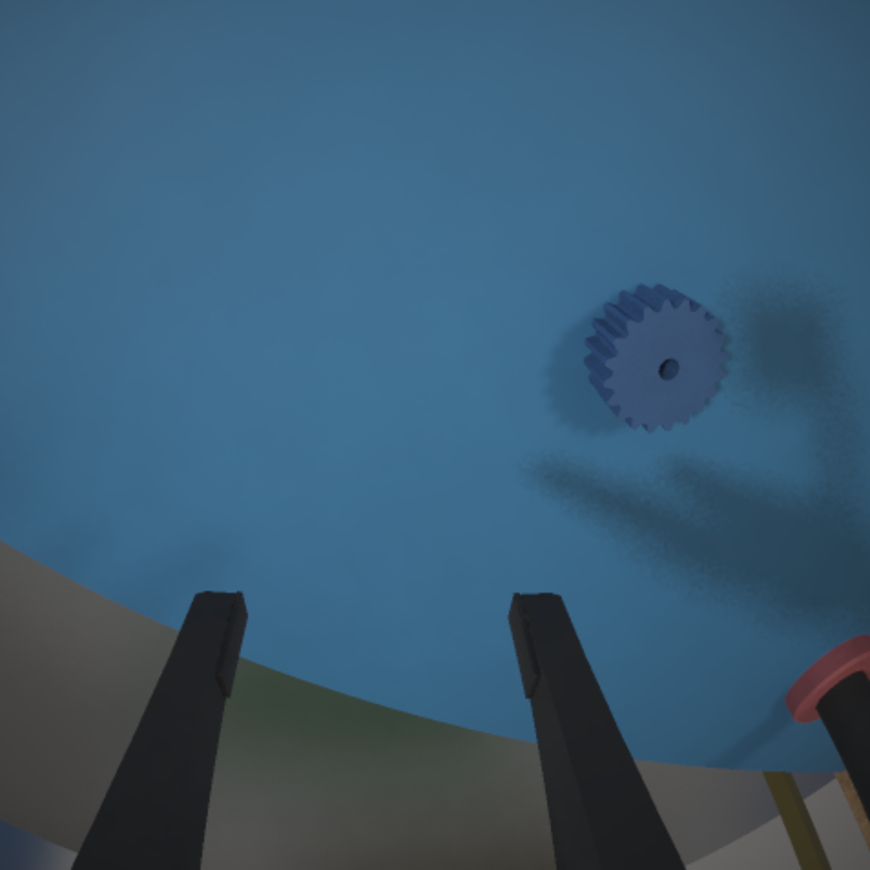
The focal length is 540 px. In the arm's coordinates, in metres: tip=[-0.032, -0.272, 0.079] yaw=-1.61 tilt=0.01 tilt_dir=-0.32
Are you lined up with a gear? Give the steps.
Gear: pixel (644, 347)
Spot straight below the gripper: (378, 370)
Gap right in the image ≈ 0.080 m
Gap up in the image ≈ 0.018 m
Image right, in the arm's axes = (cos(yaw), sin(yaw)) = (cos(-1.61), sin(-1.61)) = (-0.039, -0.999)
Image up, in the arm's axes = (-sin(yaw), cos(yaw)) = (0.999, -0.039)
Move = gap right * image right + gap up * image up = 0.080 * (-0.039, -0.999) + 0.018 * (0.999, -0.039) = (0.015, -0.081) m
Goal = tip + move = (-0.032, -0.272) + (0.015, -0.081) = (-0.017, -0.353) m
Length of the move = sqrt(0.015^2 + (-0.081)^2) = 0.082 m
Lined up (within 0.02 m)? 0.082 >= 0.02, so no
